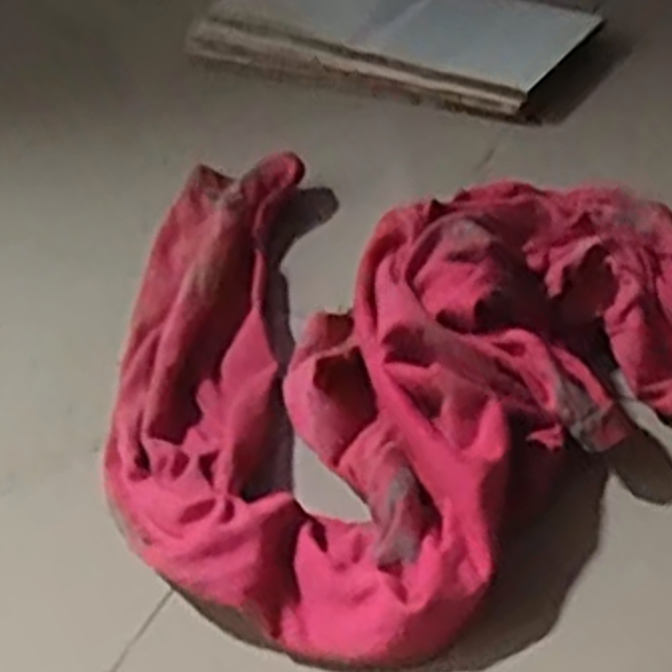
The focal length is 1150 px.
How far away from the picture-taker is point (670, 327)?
0.50 metres

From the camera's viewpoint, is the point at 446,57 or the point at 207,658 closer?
the point at 207,658

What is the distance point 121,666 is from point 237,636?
0.05 m

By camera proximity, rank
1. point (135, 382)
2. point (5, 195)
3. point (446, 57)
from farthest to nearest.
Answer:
1. point (5, 195)
2. point (446, 57)
3. point (135, 382)

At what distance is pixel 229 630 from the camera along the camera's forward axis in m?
0.45

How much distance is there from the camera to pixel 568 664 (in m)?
0.42

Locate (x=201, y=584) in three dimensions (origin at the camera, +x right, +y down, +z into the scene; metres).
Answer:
(-0.052, 0.095, 0.438)

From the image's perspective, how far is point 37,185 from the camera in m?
1.08

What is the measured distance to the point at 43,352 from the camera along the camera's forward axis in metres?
1.13

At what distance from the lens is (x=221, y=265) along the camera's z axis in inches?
23.06

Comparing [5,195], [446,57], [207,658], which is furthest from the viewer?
[5,195]

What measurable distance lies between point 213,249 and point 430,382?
175mm

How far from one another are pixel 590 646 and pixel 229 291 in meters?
0.26

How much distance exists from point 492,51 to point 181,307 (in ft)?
0.94

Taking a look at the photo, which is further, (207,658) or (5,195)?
(5,195)

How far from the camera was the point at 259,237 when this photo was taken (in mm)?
626

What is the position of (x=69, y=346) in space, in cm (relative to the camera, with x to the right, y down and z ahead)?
(-25.5, 1.2, 113.9)

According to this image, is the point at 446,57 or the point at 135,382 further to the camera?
the point at 446,57

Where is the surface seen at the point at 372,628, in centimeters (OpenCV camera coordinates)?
(1.3, 11.0, 42.5)

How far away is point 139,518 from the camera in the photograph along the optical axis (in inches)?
18.73

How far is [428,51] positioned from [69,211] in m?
0.48

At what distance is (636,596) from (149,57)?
788 mm

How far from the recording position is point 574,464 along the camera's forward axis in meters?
0.48
